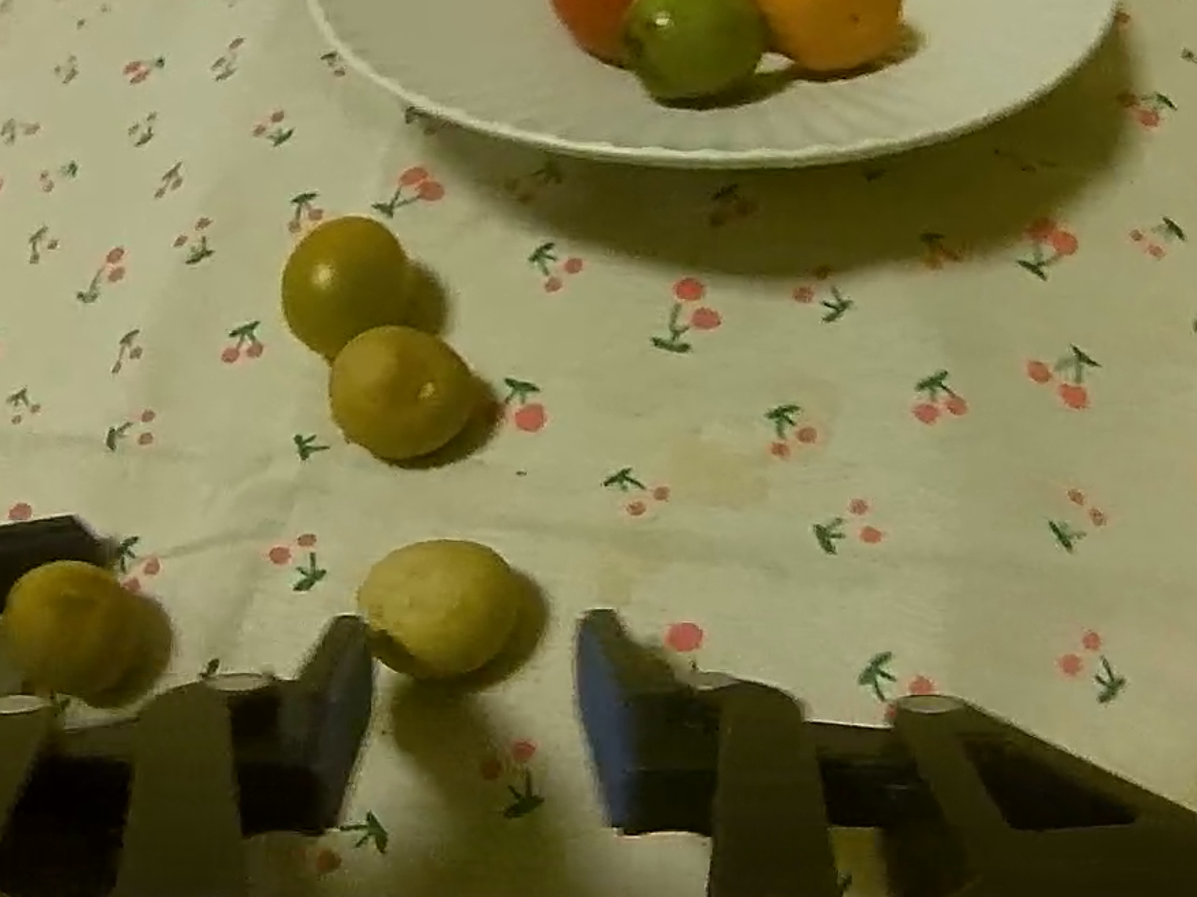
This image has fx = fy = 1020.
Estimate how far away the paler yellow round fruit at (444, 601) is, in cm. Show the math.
Actual size ≈ 2.4 cm
Endpoints: (407, 545), (485, 663)
Apparent size = √((485 − 407)² + (663 − 545)²) = 141 px
Distance from the camera = focal length × actual size ÷ apparent size = 1020 × 2.4 ÷ 141 = 17.4 cm
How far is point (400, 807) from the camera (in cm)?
16.6
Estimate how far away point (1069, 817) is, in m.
0.069
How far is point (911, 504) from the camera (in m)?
0.177
